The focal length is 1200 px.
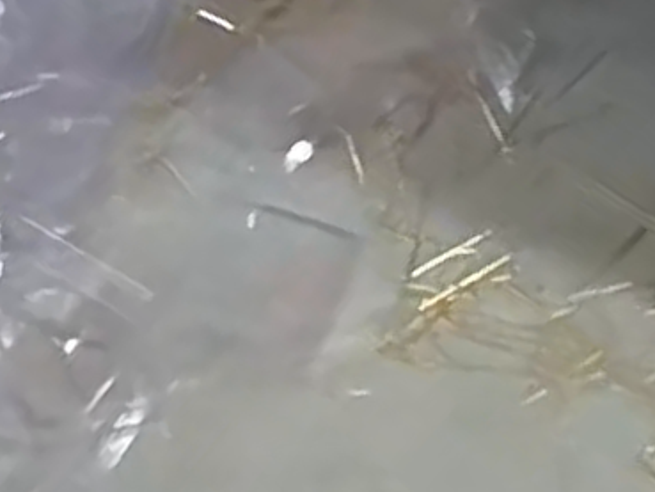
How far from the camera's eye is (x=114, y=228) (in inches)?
19.88

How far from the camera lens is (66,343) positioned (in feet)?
1.527

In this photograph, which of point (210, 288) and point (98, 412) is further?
point (210, 288)

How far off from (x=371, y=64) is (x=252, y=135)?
7.4cm

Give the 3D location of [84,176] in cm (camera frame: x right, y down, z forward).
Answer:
(-10.6, -3.0, 51.8)

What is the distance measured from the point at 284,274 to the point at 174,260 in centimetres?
4.6

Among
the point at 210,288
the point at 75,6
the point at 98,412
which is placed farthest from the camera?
the point at 75,6

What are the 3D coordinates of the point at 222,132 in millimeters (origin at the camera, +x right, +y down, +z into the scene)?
(-48, -52, 544)

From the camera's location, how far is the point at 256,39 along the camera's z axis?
574 mm

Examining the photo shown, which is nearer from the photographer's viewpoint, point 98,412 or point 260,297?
point 98,412

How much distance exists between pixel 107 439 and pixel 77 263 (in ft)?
0.270

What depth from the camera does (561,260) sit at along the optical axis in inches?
20.51

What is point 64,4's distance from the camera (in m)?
0.559

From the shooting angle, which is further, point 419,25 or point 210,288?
point 419,25

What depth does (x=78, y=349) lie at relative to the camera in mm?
463

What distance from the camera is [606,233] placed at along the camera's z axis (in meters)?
0.535

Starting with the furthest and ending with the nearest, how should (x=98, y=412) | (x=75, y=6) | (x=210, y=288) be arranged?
(x=75, y=6) → (x=210, y=288) → (x=98, y=412)

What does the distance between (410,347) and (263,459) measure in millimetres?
79

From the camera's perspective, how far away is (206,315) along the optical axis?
479 mm

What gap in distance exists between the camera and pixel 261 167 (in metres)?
0.535

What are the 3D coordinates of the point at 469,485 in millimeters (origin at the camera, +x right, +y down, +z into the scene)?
(50, 86, 446)

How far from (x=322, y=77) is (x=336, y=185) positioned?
6.4cm

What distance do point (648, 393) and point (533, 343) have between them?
4.5 cm
